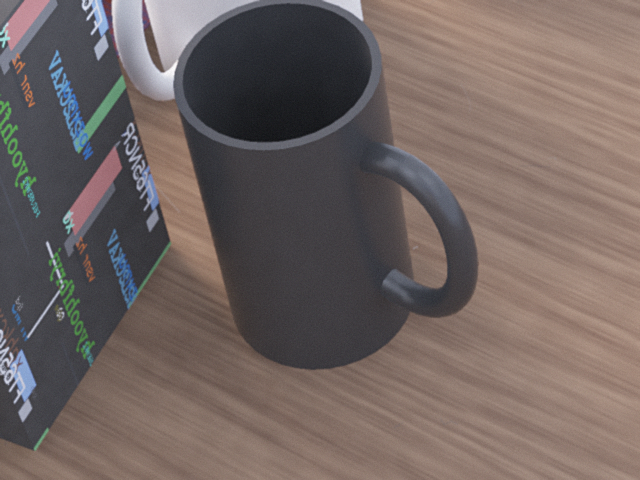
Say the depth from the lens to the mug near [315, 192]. ~62.6 cm.
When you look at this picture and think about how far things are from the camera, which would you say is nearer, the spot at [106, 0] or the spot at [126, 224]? The spot at [126, 224].
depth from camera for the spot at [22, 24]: ~60.7 cm.
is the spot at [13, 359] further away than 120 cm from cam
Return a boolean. False
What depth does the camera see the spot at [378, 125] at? ~63.0 cm.
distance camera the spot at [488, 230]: ~72.6 cm.
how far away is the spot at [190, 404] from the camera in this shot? ~69.4 cm.
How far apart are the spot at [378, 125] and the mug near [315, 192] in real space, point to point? ~2.9 cm.
